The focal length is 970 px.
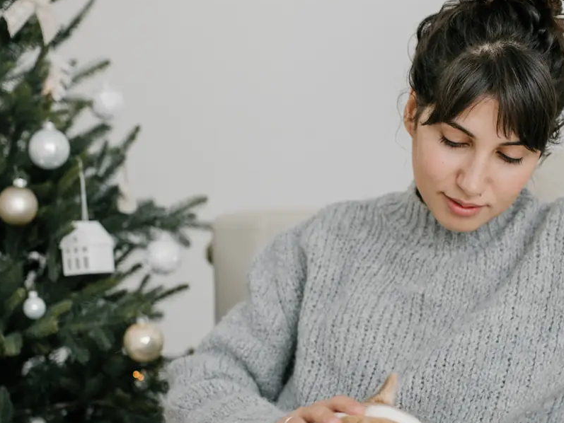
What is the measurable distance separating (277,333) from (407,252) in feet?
0.84

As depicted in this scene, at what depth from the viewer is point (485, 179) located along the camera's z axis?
1395 millimetres

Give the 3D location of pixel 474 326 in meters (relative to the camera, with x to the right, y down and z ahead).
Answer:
(0.29, 0.17, 1.46)

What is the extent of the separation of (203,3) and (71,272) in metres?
1.95

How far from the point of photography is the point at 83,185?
2145 mm

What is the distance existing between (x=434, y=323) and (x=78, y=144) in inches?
42.3

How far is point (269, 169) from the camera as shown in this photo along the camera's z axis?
374 cm

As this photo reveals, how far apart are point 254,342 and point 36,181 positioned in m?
0.87

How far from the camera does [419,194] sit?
1590mm

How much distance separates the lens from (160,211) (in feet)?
7.89

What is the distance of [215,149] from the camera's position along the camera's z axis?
3.88 m

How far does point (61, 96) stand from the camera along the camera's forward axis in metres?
2.30

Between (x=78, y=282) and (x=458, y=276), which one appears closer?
(x=458, y=276)

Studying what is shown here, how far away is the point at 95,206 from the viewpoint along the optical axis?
230cm

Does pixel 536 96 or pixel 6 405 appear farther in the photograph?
pixel 6 405

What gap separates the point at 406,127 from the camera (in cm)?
154

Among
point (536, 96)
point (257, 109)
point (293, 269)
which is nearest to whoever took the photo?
point (536, 96)

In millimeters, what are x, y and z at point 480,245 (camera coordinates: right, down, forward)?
(319, 54, 1547)

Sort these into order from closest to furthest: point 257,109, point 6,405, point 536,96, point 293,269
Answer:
point 536,96 < point 293,269 < point 6,405 < point 257,109

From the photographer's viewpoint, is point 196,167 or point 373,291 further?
point 196,167

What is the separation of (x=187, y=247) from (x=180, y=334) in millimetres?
1587

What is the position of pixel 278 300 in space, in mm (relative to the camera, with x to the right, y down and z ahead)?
(-6, 151, 1651)

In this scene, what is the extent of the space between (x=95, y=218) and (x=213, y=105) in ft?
5.28
